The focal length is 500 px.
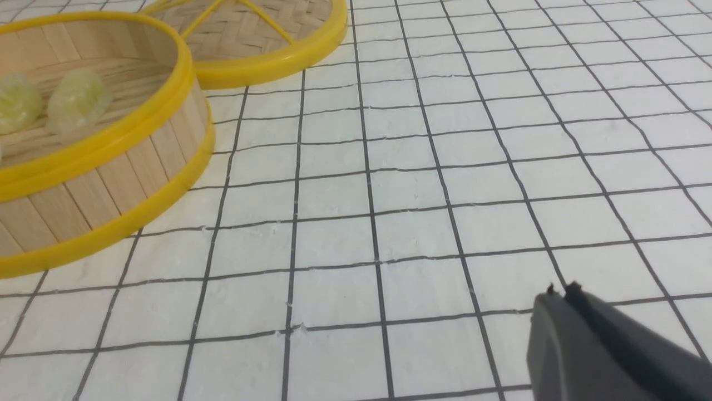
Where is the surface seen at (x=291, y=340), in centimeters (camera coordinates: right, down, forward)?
(-3.7, 6.5, 25.1)

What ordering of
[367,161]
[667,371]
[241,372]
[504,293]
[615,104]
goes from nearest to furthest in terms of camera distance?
[667,371]
[241,372]
[504,293]
[367,161]
[615,104]

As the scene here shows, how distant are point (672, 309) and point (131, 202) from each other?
0.981ft

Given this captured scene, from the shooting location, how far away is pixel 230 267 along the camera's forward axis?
0.289m

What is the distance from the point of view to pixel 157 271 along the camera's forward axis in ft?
0.949

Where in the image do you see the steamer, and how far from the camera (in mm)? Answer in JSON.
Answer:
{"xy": [111, 179], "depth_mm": 284}

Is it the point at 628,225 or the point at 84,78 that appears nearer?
the point at 628,225

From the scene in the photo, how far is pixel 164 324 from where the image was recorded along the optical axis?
0.861ft

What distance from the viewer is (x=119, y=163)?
0.283 m

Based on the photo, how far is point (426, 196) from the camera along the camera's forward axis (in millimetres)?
321

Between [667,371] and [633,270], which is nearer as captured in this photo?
[667,371]

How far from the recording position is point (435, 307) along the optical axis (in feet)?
0.851

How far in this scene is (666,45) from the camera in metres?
0.444

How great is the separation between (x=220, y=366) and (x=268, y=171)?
149 mm

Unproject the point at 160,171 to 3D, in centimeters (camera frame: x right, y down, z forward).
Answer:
(-12.6, -2.4, 31.0)

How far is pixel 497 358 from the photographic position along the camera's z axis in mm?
236

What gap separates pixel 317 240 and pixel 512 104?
0.198 metres

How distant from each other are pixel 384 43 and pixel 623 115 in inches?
8.88
